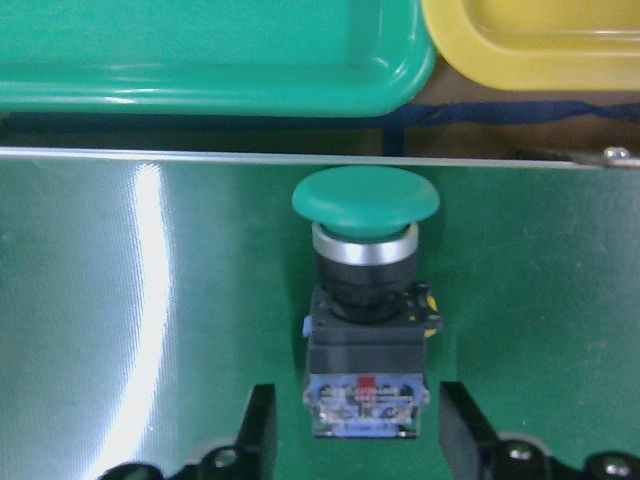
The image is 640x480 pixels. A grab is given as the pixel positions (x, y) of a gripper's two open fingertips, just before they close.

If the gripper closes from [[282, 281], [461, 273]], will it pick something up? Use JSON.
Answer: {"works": true}

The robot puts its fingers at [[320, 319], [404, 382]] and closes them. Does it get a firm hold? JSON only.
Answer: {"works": false, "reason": "too_narrow"}

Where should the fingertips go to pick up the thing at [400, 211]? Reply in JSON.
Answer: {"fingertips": [[273, 307], [469, 296]]}

